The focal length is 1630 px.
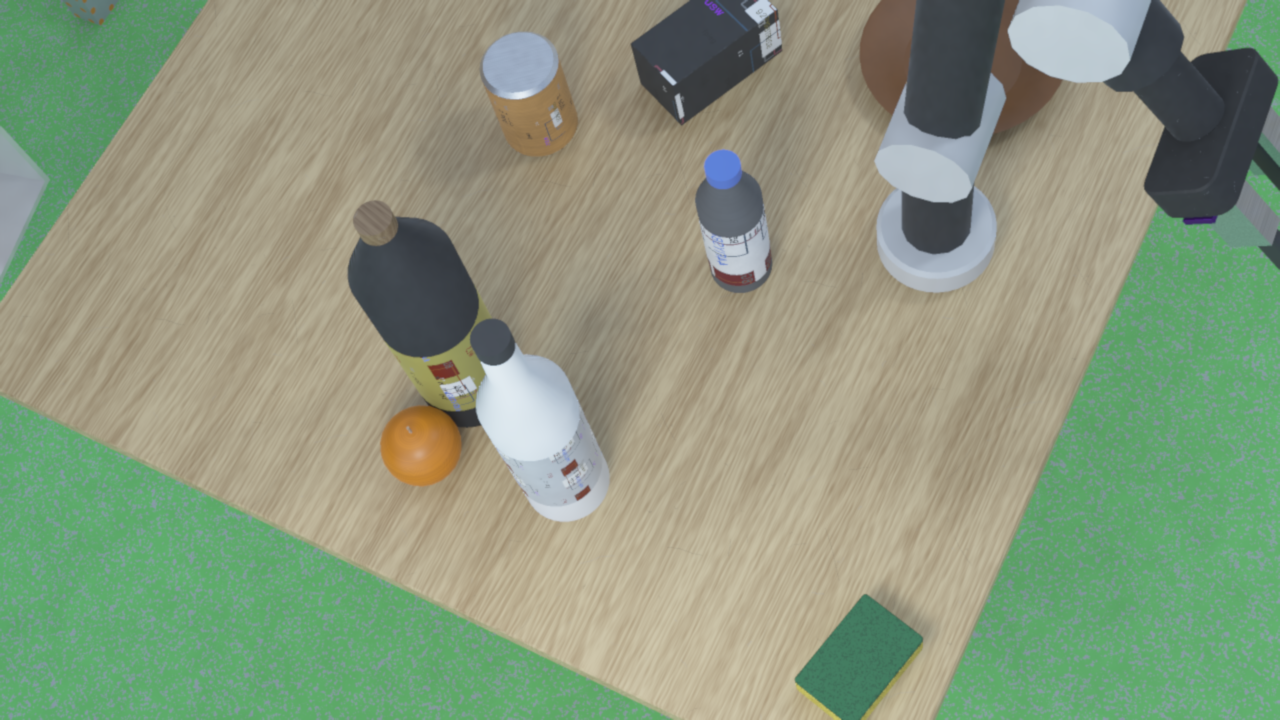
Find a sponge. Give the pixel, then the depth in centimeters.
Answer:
[859,661], 130.7 centimeters

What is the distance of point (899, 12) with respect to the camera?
62.01 inches

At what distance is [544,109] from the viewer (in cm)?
151.2

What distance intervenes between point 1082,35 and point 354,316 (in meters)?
0.76

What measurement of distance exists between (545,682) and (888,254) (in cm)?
90.2

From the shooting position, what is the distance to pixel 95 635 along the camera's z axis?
2.23 meters

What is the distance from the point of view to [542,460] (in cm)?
129.1

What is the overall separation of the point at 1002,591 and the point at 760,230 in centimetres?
85.5

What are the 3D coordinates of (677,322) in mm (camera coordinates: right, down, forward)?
(34, -34, 1489)

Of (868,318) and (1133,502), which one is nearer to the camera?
(868,318)

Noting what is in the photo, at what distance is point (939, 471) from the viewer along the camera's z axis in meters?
1.40

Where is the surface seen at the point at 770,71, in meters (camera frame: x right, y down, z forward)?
(0.127, -0.280, 1.585)

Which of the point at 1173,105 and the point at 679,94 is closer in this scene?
the point at 1173,105

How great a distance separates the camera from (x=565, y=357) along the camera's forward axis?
1491mm

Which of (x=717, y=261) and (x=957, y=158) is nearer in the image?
(x=957, y=158)

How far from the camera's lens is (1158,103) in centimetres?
112.5

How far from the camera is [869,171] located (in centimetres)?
152.4

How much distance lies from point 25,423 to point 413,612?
2.208 feet
